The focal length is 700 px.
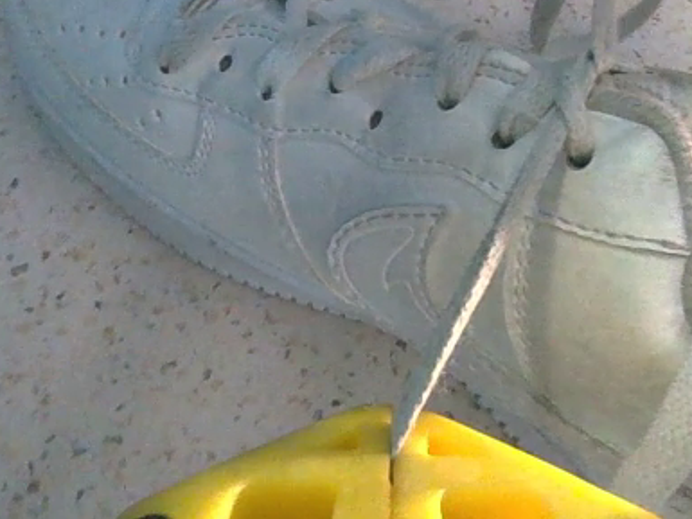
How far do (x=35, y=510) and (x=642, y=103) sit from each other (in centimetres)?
16.6

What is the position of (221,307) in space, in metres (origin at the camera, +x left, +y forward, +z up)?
(0.035, 0.201, -0.013)

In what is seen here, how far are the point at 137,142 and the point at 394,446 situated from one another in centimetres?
12.0

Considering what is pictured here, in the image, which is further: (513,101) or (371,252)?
(371,252)

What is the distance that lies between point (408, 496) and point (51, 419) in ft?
0.473

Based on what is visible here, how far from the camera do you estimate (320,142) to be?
0.143 meters

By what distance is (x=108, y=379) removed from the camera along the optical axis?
0.192 m

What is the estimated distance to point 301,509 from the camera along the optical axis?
75mm

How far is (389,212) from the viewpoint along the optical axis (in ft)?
0.441

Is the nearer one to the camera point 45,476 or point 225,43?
point 225,43

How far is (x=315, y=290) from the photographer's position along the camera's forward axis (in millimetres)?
164

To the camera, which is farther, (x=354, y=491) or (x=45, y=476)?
(x=45, y=476)

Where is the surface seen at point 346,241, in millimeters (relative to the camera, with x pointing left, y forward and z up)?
(0, 145, 4)

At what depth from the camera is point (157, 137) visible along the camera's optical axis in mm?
169

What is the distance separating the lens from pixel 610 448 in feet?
0.381

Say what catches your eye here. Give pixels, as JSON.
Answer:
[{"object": "thin white lace", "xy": [477, 290]}]

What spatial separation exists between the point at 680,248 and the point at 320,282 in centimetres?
8.1

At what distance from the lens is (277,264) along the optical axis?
16.6 centimetres
